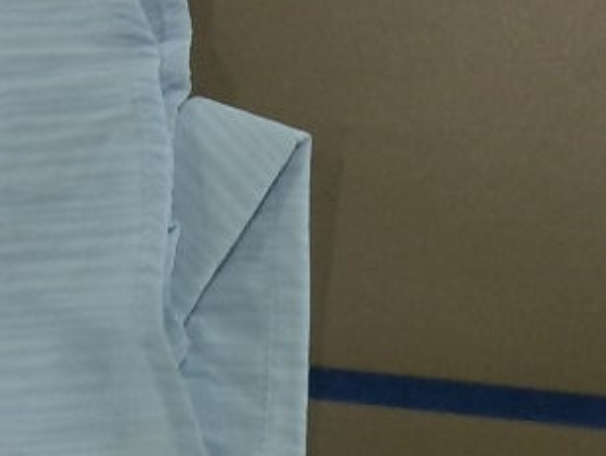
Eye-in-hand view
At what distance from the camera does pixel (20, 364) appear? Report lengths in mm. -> 265 mm
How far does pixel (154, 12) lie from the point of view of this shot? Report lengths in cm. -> 28.5 cm
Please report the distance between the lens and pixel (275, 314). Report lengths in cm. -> 26.5 cm
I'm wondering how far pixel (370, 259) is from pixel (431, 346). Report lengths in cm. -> 3.1 cm
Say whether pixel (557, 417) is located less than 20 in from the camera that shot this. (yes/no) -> Yes
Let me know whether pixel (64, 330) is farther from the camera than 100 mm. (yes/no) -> Yes
